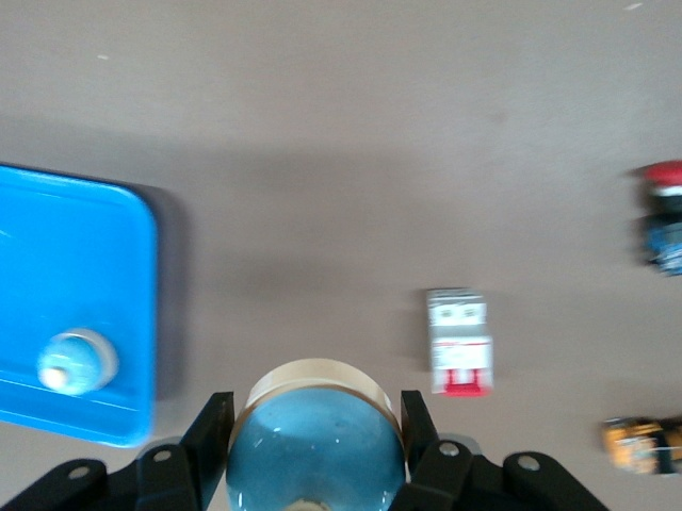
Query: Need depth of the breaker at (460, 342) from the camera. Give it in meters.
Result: 0.292 m from the camera.
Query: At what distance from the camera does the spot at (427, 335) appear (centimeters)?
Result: 36.2 cm from the camera.
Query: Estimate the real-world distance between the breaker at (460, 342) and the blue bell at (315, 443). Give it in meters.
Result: roughly 0.197 m
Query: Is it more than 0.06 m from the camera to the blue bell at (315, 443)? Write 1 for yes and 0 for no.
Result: 1
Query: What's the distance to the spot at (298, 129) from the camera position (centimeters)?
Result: 33.5 cm from the camera.
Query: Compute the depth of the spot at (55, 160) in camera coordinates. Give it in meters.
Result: 0.373 m.
